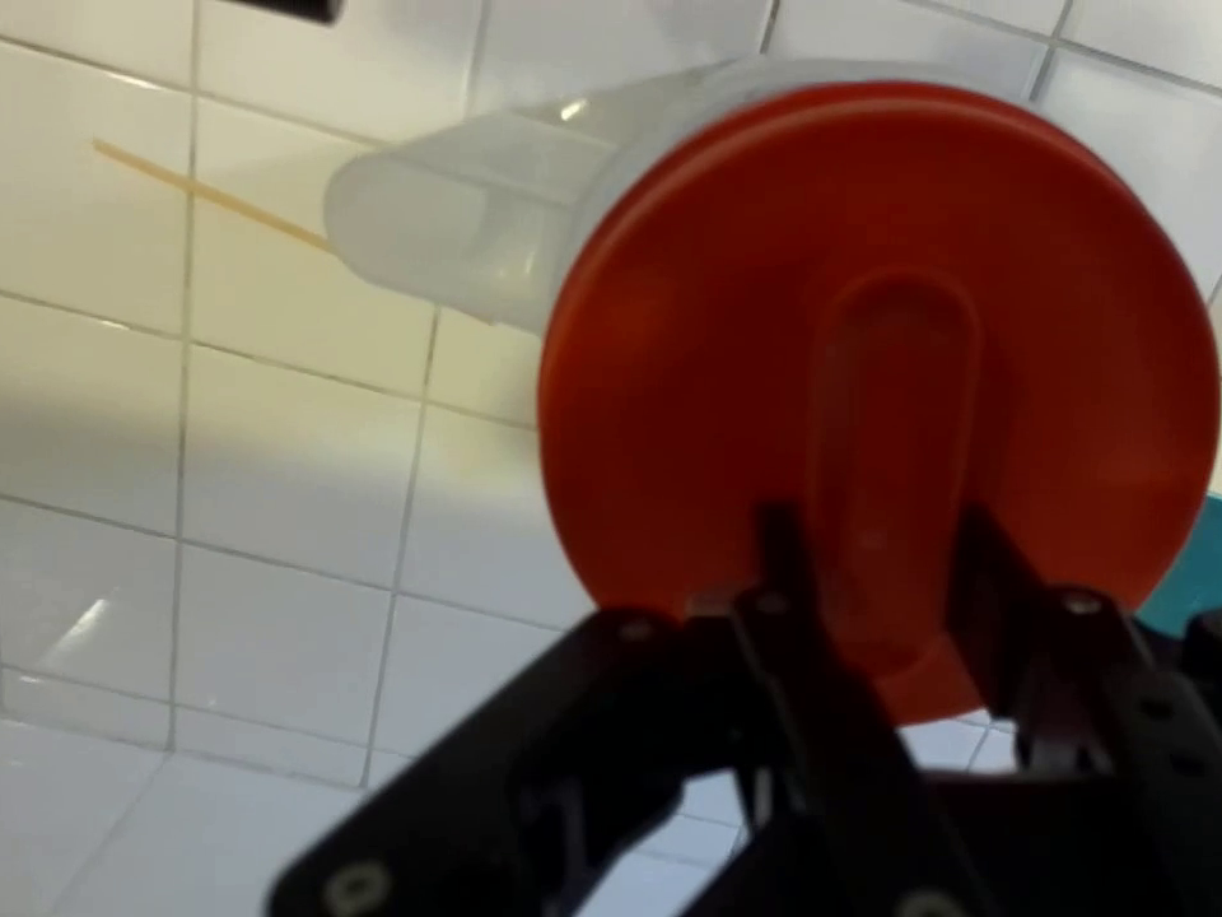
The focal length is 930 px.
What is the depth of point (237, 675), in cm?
51.7
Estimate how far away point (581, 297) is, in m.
0.15
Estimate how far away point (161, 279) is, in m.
0.42
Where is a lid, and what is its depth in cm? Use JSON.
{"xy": [882, 335], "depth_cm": 14.1}
